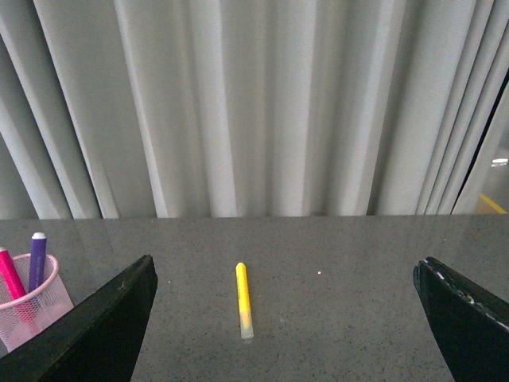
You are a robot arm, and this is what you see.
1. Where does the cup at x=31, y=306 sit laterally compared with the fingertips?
26.1 cm to the left
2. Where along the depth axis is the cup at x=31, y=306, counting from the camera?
35.4 cm
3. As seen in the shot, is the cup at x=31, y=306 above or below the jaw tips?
below
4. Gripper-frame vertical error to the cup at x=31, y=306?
21.7 cm down
